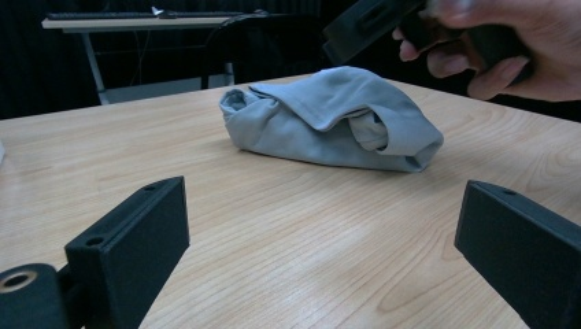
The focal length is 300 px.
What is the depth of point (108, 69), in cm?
166.9
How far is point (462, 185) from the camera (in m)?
0.249
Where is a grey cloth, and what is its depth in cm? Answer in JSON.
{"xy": [332, 119], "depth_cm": 26.6}
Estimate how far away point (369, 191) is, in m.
0.243
